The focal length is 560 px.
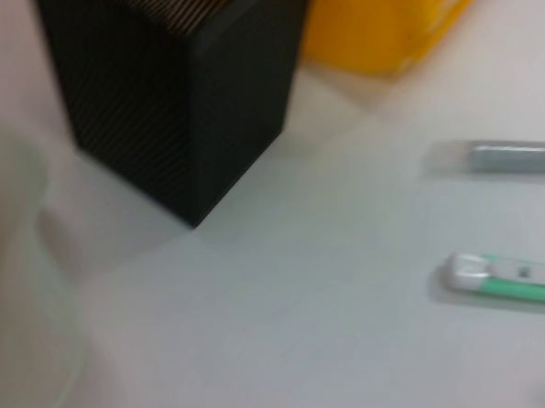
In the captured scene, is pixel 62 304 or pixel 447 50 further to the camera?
pixel 447 50

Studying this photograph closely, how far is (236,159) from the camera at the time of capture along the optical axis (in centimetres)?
24.5

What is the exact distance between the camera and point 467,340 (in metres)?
0.241

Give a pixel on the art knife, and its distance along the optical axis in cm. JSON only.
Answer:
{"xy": [505, 280], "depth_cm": 24.8}

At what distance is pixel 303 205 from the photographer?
26.7 centimetres

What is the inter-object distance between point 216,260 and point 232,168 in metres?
0.042

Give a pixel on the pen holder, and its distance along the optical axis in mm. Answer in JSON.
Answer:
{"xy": [189, 97], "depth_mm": 177}

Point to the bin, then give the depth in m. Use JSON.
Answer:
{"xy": [390, 25], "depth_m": 0.248}

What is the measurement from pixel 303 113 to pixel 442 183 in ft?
0.260

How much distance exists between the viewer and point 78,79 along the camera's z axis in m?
0.206

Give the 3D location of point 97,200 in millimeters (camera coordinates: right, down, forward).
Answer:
(-80, -1, 256)

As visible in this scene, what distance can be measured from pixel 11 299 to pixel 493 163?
0.741 feet

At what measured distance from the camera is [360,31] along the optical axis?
10.40 inches

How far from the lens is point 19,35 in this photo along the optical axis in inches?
11.70

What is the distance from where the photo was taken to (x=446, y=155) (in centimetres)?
28.9

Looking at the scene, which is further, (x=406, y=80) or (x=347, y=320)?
(x=406, y=80)

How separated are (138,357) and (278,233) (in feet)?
0.266

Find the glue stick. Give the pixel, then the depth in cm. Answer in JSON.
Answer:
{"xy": [520, 156], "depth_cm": 28.2}

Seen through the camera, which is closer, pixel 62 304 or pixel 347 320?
pixel 62 304

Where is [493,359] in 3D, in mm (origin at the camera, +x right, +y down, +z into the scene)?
(92, 66, 238)

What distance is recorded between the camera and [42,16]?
187 mm
